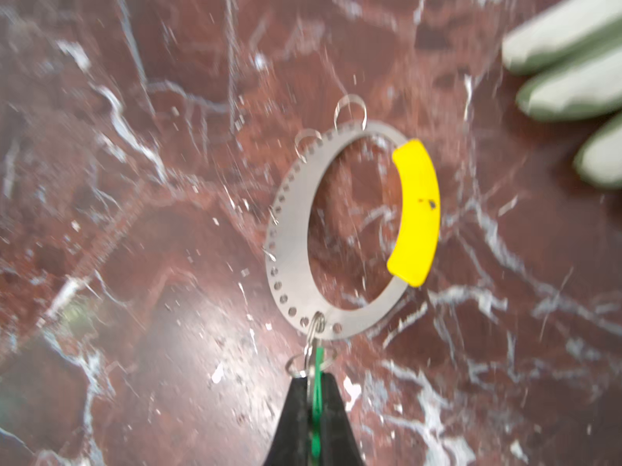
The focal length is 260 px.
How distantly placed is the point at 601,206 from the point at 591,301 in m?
0.051

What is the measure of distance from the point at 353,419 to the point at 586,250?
0.160 meters

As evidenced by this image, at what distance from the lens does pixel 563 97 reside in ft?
0.477

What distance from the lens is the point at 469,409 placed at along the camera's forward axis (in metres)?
0.145

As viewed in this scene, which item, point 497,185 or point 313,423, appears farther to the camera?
point 497,185

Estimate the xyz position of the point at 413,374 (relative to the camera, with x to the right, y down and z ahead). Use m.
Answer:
(0.060, 0.077, 0.153)

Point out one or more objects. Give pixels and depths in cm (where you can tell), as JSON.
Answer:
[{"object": "keyring", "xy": [293, 226]}, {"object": "marble tabletop", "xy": [108, 282], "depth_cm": 20.0}, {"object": "green key tag", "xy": [318, 358]}]

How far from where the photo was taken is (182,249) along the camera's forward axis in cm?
19.4

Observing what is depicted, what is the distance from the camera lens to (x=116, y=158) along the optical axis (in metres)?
0.219

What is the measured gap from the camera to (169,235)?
197mm

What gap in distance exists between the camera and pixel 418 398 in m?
0.151

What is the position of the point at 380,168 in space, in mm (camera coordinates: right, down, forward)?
(46, -40, 178)

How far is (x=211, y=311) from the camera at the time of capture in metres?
0.181

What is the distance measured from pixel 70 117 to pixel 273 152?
197 millimetres

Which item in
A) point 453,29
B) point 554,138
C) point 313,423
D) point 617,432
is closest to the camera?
point 313,423

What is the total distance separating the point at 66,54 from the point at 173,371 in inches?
11.56

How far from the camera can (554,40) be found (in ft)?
0.503

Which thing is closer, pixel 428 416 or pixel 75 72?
pixel 428 416
